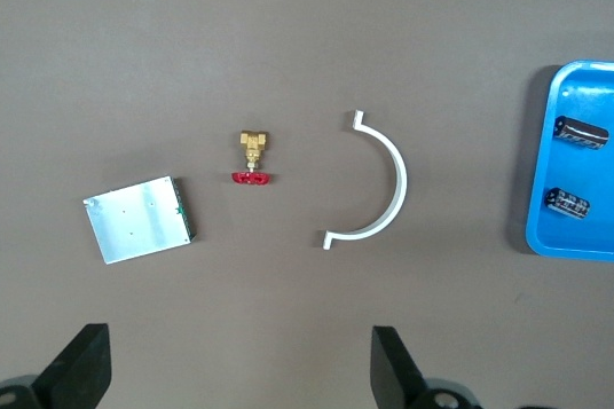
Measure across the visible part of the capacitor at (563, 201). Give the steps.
Actual size ≈ 5.7 cm
Edge pixels: (546, 194), (586, 212)
Apparent size = sqrt((586 - 546)^2 + (212 - 194)^2) = 44 px
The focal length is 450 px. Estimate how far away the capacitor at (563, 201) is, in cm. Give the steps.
Distance from the camera = focal length * actual size / apparent size = 450 * 5.7 / 44 = 58.3 cm
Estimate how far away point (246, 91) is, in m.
0.620
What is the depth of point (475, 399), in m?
0.678
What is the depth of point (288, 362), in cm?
68.2
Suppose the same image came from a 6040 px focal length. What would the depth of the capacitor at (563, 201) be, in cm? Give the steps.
Distance from the camera = focal length * actual size / apparent size = 6040 * 5.7 / 44 = 782.5 cm
